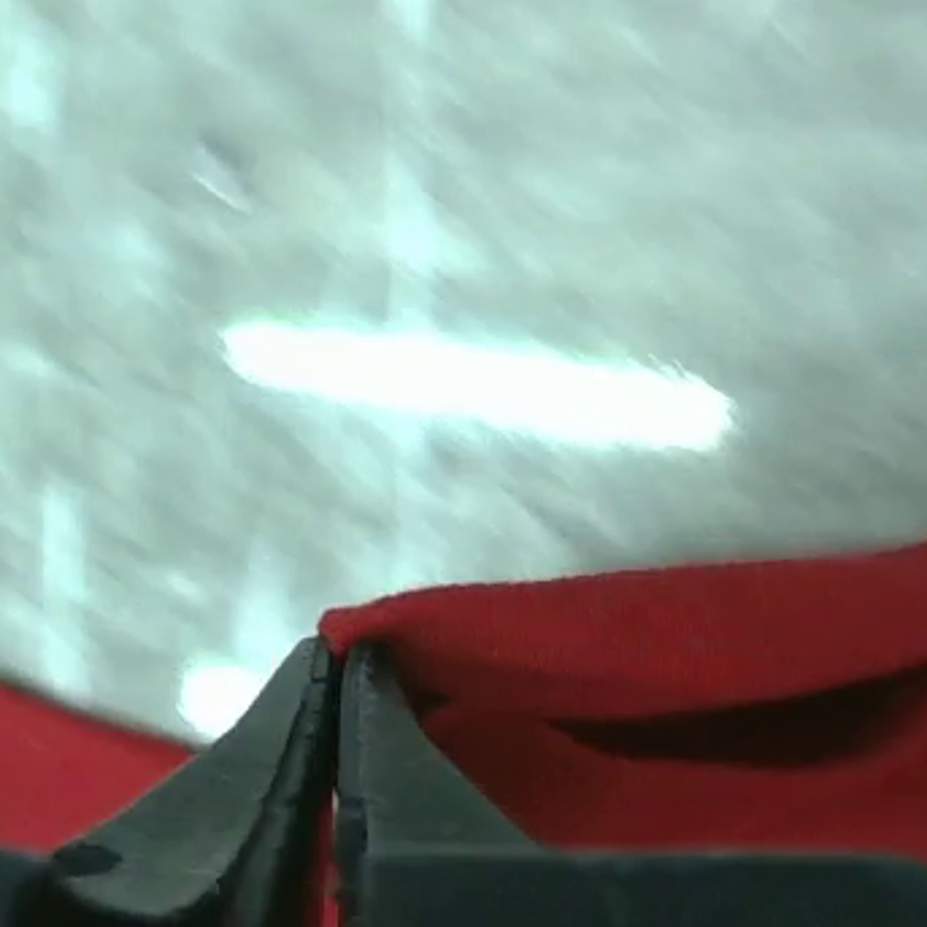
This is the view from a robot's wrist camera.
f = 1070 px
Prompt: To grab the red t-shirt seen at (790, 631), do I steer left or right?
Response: right

